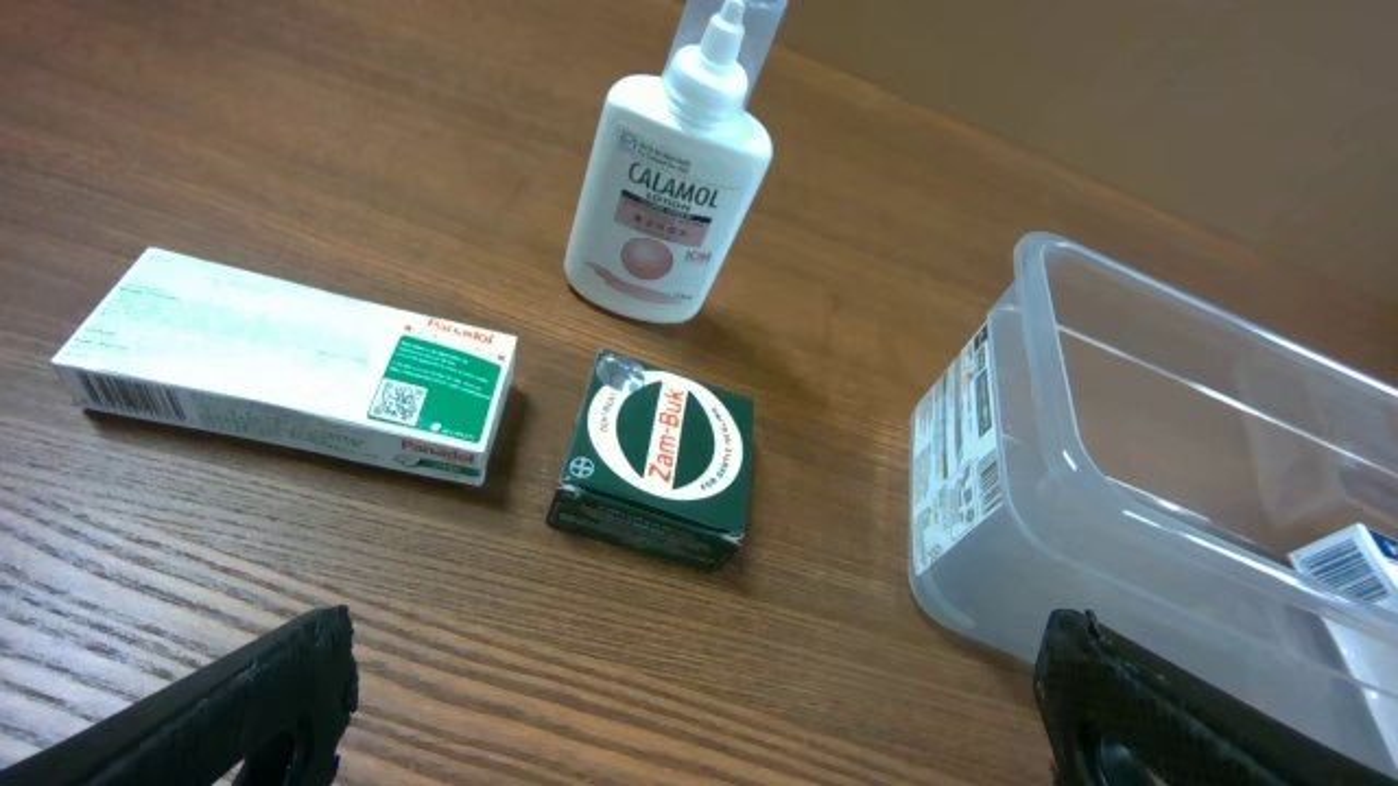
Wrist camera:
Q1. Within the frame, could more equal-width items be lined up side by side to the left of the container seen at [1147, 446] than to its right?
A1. yes

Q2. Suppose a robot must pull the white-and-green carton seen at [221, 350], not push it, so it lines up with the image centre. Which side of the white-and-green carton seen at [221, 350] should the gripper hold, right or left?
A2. right

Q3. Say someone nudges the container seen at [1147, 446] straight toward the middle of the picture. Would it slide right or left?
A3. left

